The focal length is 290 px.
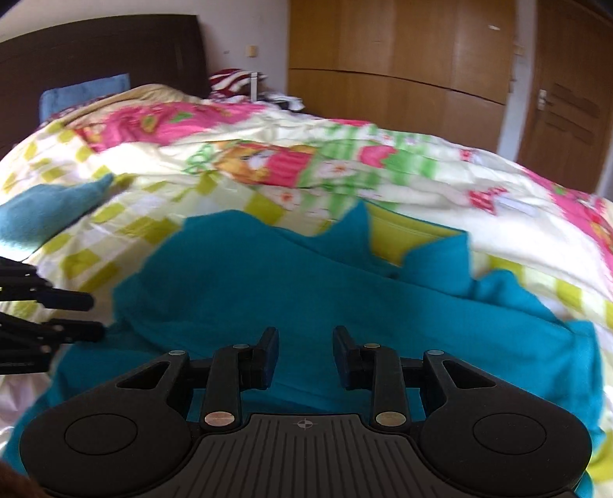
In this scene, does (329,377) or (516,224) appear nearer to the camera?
(329,377)

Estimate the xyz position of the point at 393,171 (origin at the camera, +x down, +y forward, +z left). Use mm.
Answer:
(-140, 496, -155)

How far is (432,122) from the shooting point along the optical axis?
173.3cm

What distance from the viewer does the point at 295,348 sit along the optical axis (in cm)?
21.1

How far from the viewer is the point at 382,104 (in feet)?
6.022

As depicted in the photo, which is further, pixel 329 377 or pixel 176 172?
pixel 176 172

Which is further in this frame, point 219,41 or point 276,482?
point 219,41

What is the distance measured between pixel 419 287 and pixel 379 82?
77.70 inches

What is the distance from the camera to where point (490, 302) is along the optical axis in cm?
24.1

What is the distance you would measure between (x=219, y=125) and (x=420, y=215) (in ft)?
2.586

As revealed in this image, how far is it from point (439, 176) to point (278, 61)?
75.65 inches

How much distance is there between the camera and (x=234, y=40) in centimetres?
146.5

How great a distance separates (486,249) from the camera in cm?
32.7

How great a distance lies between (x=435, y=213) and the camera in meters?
0.383

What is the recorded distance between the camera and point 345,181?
0.454 meters

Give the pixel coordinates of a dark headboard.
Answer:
(91,52)

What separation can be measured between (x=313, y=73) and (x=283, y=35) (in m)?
0.412

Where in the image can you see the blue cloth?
(40, 216)

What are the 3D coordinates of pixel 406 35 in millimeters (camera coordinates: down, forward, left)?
(-1436, 1485, -658)
